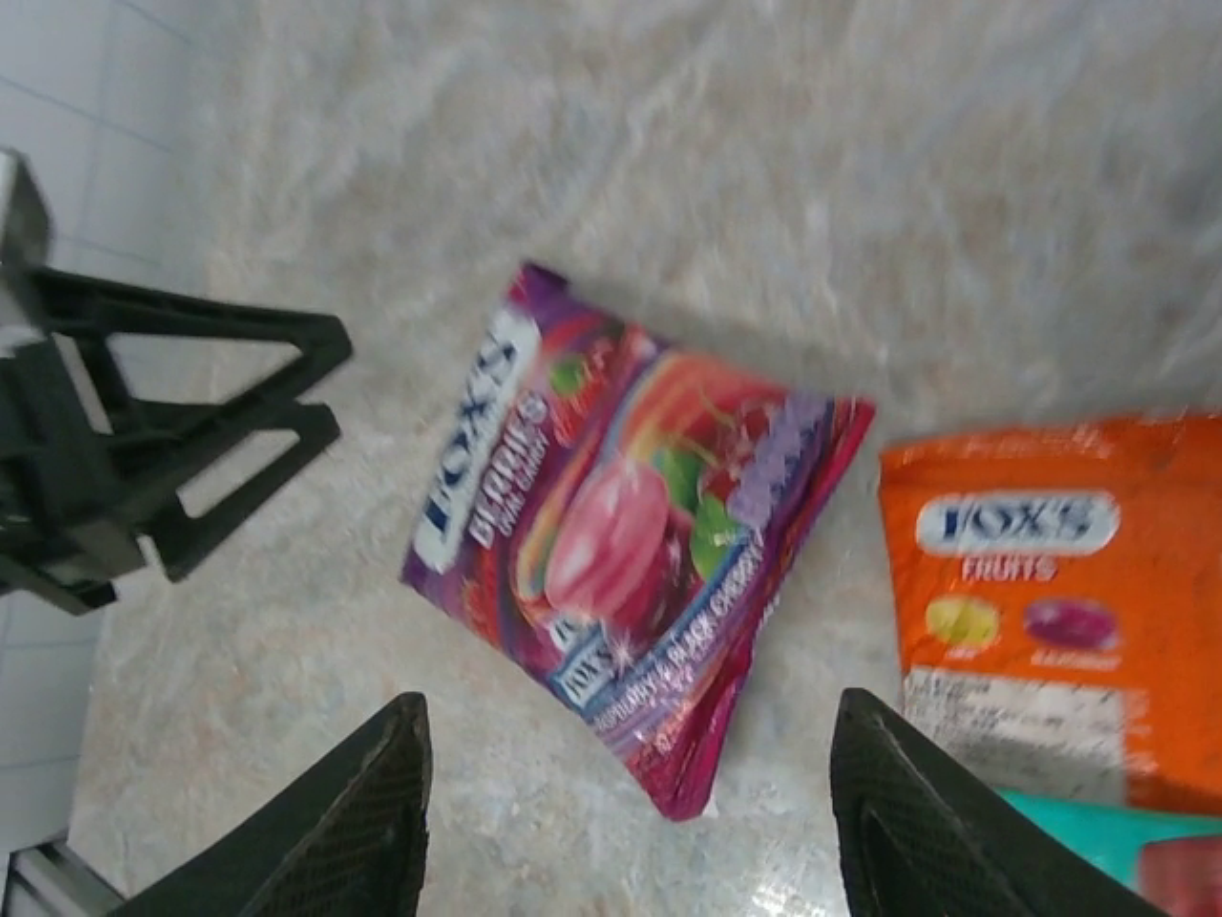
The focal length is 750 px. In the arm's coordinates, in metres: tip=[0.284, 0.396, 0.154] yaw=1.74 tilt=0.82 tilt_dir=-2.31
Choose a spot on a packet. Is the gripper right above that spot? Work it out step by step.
Packet: pixel (611, 518)
Spot straight below the gripper: (892, 654)
Offset right in the picture ≈ -0.072 m
Offset up in the picture ≈ 0.038 m
Picture right, in the arm's axes = (cos(yaw), sin(yaw)) = (cos(1.74), sin(1.74)) = (-0.168, 0.986)
Picture up, in the arm's axes = (-sin(yaw), cos(yaw)) = (-0.986, -0.168)
Move = offset right × picture right + offset up × picture up = -0.072 × (-0.168, 0.986) + 0.038 × (-0.986, -0.168) = (-0.025, -0.077) m
Target = tip + move = (0.284, 0.396) + (-0.025, -0.077) = (0.259, 0.319) m
Distance to move = √((-0.025)² + (-0.077)²) = 0.081 m
Lined up (within 0.02 m)? 0.081 ≥ 0.02, so no
